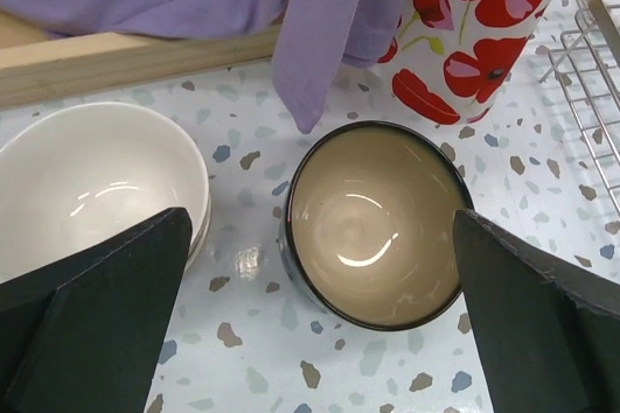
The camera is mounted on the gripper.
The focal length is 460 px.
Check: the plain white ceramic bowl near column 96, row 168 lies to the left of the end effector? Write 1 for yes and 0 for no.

1

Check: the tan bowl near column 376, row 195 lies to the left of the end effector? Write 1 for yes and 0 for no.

0

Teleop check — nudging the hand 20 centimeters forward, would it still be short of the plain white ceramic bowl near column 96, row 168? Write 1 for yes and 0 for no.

0

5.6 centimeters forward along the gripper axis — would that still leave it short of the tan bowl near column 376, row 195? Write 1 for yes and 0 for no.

1

